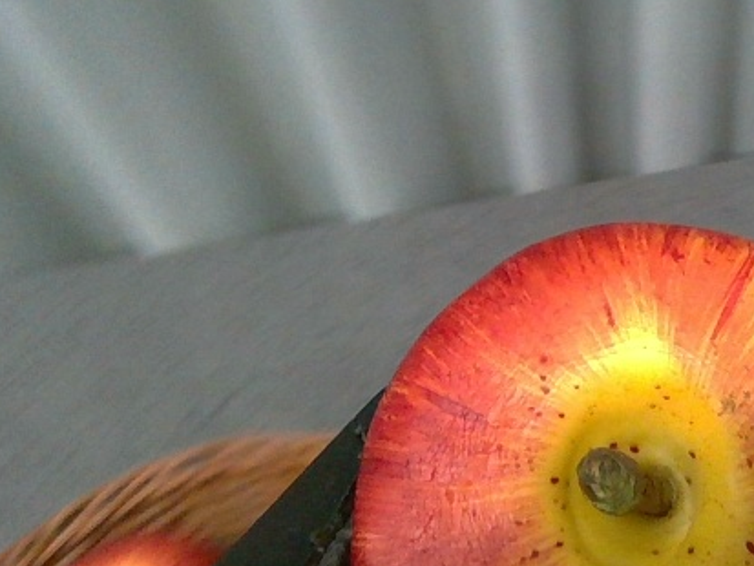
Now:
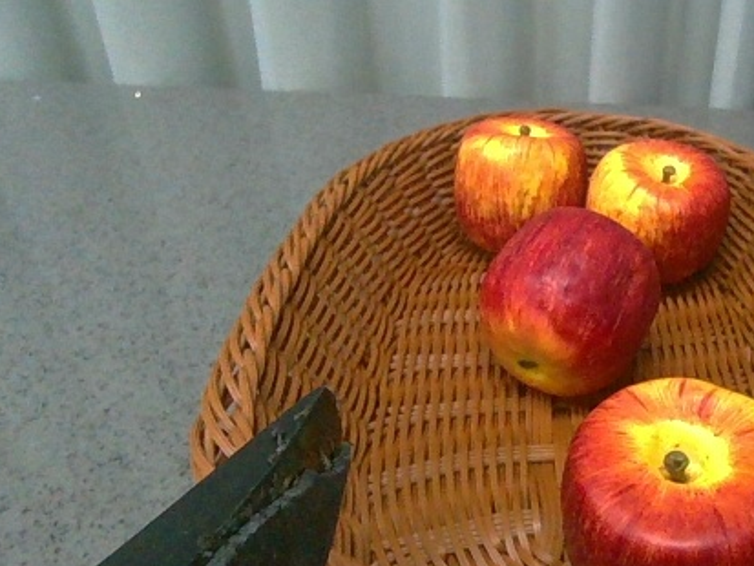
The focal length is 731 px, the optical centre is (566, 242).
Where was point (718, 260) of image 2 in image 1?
out of view
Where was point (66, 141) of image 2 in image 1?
out of view
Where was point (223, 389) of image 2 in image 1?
out of view
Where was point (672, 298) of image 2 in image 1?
out of view
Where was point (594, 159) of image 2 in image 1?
hidden
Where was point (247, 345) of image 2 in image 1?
out of view
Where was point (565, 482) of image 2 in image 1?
out of view
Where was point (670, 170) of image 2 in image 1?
out of view
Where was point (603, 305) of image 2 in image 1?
out of view
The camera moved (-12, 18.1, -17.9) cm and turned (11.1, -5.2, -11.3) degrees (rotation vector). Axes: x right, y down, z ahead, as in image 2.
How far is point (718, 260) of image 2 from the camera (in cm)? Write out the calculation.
In image 1: out of view, so can't triangulate
Depth ~ 38.1 cm
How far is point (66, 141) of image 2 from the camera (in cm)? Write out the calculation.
In image 1: out of view, so can't triangulate
Depth ~ 55.0 cm
